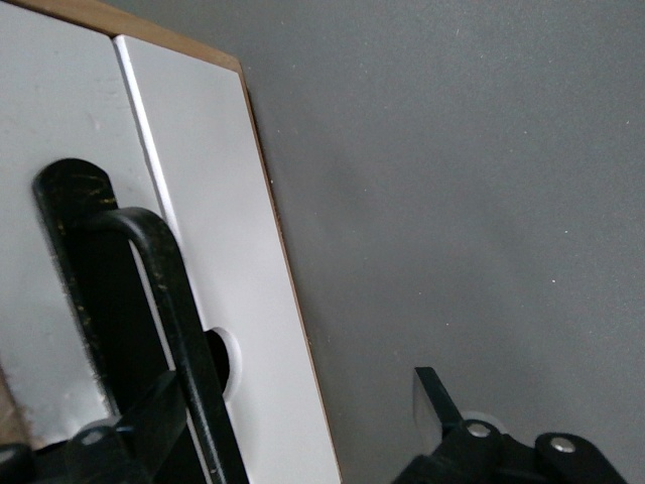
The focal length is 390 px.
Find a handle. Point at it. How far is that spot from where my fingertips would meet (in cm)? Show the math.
Where the fingertips would meet: at (301, 394), depth ≈ 16.4 cm
Handle: at (171, 303), depth ≈ 13.4 cm
Forward = object depth - fingertip depth = 13.4 - 16.4 = -3.0 cm
Right of the fingertips ≈ -4.2 cm
Down from the fingertips ≈ -4.3 cm
Straight-line distance = sqrt(forward^2 + right^2 + down^2) = sqrt((-3.0)^2 + (-4.2)^2 + (-4.3)^2) = 6.7 cm
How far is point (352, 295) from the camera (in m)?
0.291
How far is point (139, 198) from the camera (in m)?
0.169
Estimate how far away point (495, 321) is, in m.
0.263
